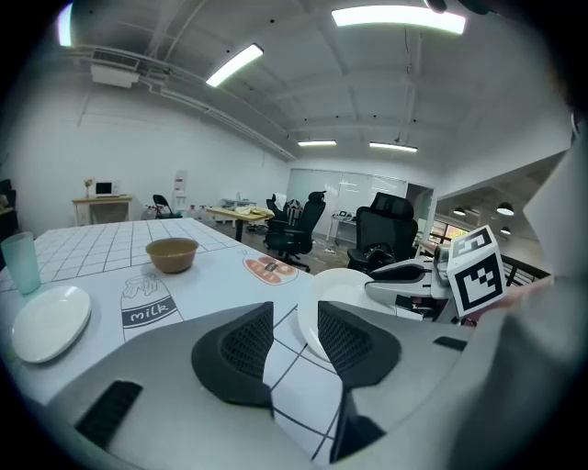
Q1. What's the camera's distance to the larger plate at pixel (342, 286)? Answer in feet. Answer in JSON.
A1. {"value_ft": 0.7}

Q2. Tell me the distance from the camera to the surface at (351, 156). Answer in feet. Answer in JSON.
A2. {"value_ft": 14.3}

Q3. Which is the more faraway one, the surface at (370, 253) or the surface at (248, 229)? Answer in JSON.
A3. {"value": "surface at (248, 229)"}

